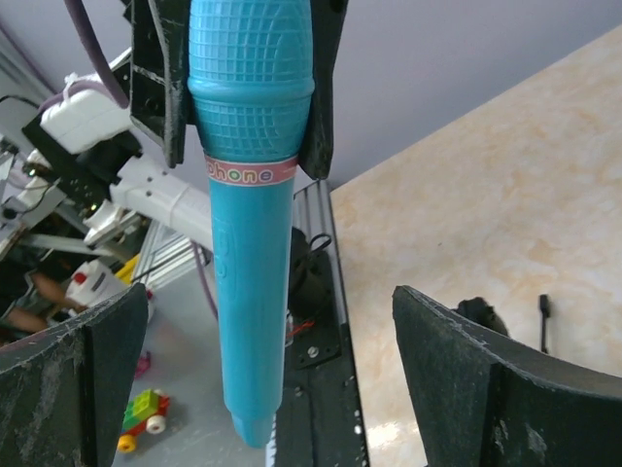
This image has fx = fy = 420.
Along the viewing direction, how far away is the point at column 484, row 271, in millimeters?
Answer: 504 millimeters.
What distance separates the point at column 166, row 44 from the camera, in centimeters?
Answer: 14.4 centimeters.
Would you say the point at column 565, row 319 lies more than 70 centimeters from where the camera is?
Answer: No.
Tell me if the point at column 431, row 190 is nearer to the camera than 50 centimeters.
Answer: No.
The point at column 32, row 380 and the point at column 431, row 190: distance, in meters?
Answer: 0.625 meters.
